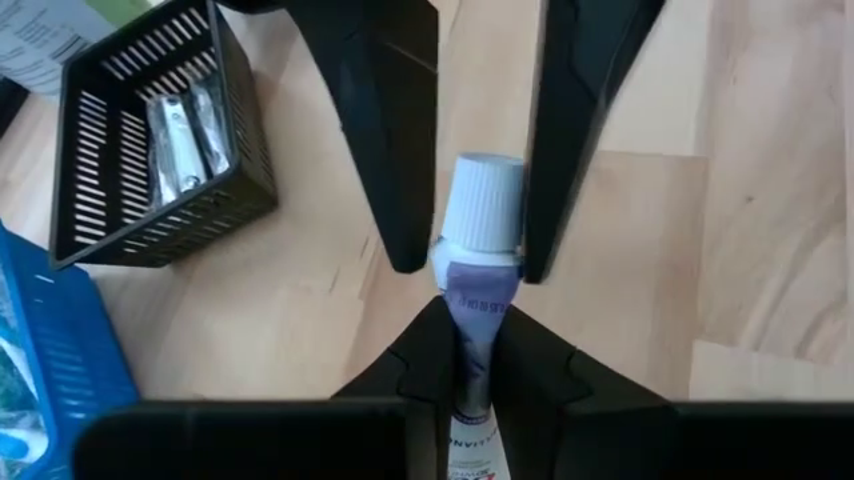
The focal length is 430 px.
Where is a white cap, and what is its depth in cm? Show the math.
Position in the image: (482, 227)
Opposite edges: (448, 201), (520, 204)
Apparent span = sqrt((520 - 448)**2 + (204 - 201)**2) = 72 px
True span ~ 1.5 cm
Depth = focal length * true span / apparent span = 430 * 1.5 / 72 = 9.0 cm
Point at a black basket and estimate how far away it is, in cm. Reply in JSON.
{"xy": [176, 46], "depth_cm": 27.8}
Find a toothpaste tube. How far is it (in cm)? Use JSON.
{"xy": [475, 258], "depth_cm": 8.6}
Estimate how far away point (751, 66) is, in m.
0.192
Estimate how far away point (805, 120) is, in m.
0.177
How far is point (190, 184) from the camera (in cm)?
25.2
